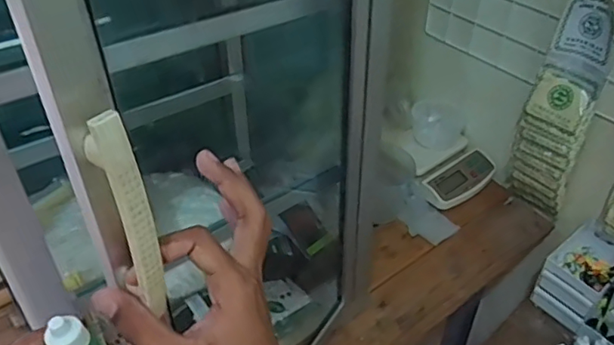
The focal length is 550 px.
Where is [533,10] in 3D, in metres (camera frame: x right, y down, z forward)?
(0.336, -0.241, 0.776)

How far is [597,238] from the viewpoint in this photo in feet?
2.861

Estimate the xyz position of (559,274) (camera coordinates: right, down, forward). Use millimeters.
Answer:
(381, 154, 801)

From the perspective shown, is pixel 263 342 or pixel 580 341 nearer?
pixel 263 342

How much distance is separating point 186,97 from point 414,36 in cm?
43.8

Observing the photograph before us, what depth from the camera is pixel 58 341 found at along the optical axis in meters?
0.292

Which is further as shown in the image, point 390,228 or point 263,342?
point 390,228

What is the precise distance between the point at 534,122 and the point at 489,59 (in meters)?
0.142

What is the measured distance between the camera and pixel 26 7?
224 mm

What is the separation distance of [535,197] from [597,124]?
0.174 m

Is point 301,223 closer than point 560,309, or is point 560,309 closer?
point 301,223

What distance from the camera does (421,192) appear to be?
0.900 metres

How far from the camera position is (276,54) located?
91.1 cm

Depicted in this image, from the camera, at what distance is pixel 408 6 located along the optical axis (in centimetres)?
95.3

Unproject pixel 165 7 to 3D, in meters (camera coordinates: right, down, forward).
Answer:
(-0.230, -0.271, 0.915)

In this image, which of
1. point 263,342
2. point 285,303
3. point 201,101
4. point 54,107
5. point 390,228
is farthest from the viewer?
point 390,228

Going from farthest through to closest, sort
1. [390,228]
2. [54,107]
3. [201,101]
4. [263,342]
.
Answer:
[390,228] → [201,101] → [263,342] → [54,107]

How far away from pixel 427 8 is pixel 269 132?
1.154 ft

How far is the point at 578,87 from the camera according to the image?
76.5 centimetres

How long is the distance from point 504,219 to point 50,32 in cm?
80.9

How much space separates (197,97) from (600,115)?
0.584 metres

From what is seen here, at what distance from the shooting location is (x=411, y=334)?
0.736 metres

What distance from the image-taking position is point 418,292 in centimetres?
77.8
